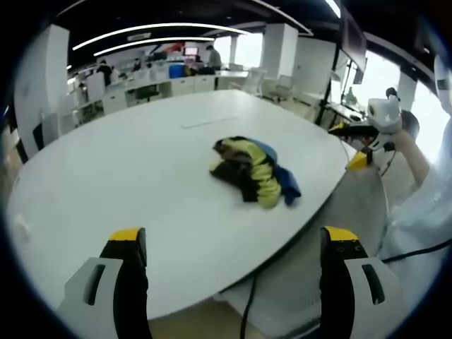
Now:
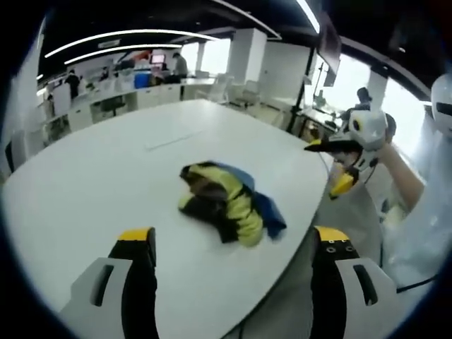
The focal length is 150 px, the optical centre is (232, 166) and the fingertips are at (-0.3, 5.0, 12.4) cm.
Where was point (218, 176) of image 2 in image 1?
[246, 146]
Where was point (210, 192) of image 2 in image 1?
[237, 157]
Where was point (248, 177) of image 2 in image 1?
[272, 151]
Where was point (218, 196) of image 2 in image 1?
[245, 160]
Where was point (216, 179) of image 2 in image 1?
[244, 148]
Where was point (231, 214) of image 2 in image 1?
[254, 176]
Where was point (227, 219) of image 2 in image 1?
[250, 180]
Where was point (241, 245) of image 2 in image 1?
[260, 205]
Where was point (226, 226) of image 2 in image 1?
[248, 186]
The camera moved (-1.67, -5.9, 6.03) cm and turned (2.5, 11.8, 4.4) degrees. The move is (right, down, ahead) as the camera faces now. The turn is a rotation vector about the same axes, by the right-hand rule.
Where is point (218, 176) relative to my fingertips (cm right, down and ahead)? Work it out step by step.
In image 1: (246, 146)
Lens distortion: small
With the camera's turn undone = (246, 146) rotated by (-2.5, -11.8, -4.4) degrees = (214, 153)
Parallax in y = 153 - 176 = -23 px
Pixels from centre = 153 - 166 = -13 px
Depth = (focal length * move down - pixels from centre * move ahead) / parallax = (150 * (-5.9) - (-13) * 6.03) / (-23) = (-885 - (-78.39)) / (-23) = -806.61 / (-23) = 35.1 cm
Right of the camera ≈ -3.1 cm
Down from the camera ≈ 2.4 cm
Offset = (right, down, depth) - fingertips = (-3.1, 2.4, 35.1) - (-0.3, 5.0, 12.4) = (-2.8, -2.6, 22.7) cm
If I closed now, would that point be between the fingertips? no
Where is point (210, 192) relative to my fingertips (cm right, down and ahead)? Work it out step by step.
In image 1: (237, 157)
Lens distortion: small
With the camera's turn undone = (237, 157) rotated by (-2.5, -11.8, -4.4) degrees = (205, 164)
Parallax in y = 164 - 192 = -28 px
Pixels from centre = 164 - 166 = -2 px
Depth = (focal length * move down - pixels from centre * move ahead) / parallax = (150 * (-5.9) - (-2) * 6.03) / (-28) = (-885 - (-12.06)) / (-28) = -872.94 / (-28) = 31.2 cm
Right of the camera ≈ -4.6 cm
Down from the camera ≈ 5.6 cm
Offset = (right, down, depth) - fingertips = (-4.6, 5.6, 31.2) - (-0.3, 5.0, 12.4) = (-4.3, 0.6, 18.8) cm
If I closed now, would that point be between the fingertips? no
